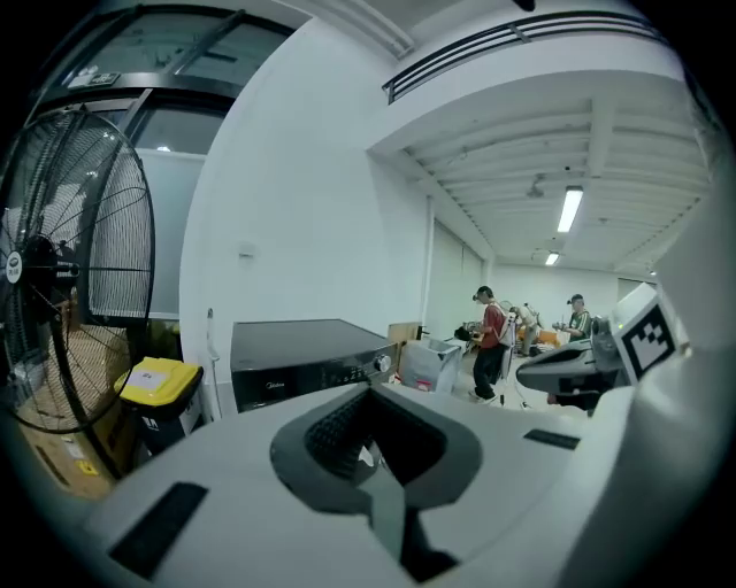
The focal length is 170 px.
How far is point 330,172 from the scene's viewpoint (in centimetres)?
117.3

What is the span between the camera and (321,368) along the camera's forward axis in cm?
46.5

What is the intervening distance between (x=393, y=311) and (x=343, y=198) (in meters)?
1.188

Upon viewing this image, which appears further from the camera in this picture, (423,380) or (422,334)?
(422,334)

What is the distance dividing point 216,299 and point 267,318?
12.96 inches

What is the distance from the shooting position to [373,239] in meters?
1.518

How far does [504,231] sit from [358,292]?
11.885ft

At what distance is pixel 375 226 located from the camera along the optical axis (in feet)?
4.999

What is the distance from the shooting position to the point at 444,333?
2.996 metres

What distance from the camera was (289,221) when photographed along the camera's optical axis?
3.427 feet

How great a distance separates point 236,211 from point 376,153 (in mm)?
1366

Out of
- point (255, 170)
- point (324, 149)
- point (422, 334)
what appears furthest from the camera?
point (422, 334)

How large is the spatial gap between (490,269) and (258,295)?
566.0cm

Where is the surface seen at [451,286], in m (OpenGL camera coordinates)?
(1.567, 0.175, -2.973)

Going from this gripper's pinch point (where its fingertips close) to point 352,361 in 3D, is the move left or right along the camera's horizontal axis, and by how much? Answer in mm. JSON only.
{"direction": "left", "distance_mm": 50}

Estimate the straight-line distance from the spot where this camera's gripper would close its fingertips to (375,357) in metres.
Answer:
0.518

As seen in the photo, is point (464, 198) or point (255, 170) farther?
point (464, 198)

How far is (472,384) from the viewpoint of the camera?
241.8 cm

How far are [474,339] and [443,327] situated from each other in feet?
4.506

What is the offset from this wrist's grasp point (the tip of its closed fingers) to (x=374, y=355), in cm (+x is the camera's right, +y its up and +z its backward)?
(2.3, -15.8, -48.6)

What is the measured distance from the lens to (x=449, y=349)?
165.9 centimetres

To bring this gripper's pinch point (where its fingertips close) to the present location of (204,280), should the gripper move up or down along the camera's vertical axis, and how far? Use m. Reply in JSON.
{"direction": "up", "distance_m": 0.140}

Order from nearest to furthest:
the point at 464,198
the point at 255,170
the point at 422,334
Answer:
the point at 255,170
the point at 422,334
the point at 464,198

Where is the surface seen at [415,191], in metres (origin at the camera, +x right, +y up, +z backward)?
(0.616, 1.294, -1.897)

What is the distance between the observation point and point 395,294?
5.861 feet

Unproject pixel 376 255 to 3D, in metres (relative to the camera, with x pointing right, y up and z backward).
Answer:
(0.102, 0.374, -1.565)

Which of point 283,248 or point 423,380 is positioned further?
point 423,380
